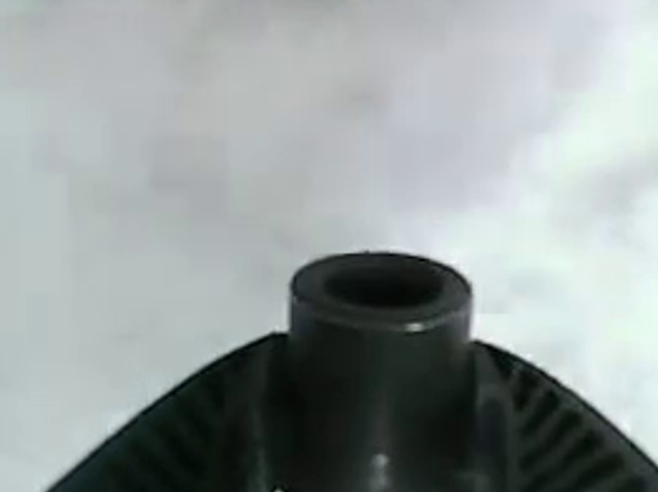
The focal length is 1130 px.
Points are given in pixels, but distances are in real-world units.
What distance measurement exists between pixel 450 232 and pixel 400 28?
27 mm

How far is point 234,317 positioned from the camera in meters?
0.149

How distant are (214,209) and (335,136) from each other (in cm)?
1.8

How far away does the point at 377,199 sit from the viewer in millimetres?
145

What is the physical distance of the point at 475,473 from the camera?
4.77 inches

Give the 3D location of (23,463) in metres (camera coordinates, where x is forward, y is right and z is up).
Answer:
(0.154, -0.040, -0.029)

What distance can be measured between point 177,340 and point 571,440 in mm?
58

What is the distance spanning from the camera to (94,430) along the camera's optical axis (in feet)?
0.503

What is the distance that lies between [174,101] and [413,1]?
3.2 centimetres

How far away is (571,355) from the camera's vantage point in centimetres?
15.2

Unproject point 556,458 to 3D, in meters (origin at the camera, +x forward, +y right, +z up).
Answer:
(0.111, 0.022, -0.021)

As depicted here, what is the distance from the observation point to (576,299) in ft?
0.491

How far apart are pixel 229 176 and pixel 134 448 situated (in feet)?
0.137

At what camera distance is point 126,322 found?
0.149 meters

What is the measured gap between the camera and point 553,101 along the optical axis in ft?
0.466

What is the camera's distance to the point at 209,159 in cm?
14.3

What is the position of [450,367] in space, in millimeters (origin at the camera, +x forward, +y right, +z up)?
(120, 13, -13)

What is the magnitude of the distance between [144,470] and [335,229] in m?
0.046
